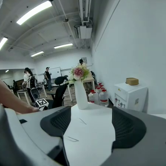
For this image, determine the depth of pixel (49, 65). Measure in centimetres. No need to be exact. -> I'd say 481 centimetres.
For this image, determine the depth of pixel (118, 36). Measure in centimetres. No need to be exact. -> I'd say 69 centimetres.
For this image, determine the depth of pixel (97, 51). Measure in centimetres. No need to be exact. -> I'd say 234 centimetres.
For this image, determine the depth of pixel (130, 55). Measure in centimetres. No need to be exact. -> I'd say 59 centimetres.
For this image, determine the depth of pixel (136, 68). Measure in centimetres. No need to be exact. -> I'd say 52 centimetres.
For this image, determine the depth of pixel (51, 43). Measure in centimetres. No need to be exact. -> I'd say 341 centimetres.
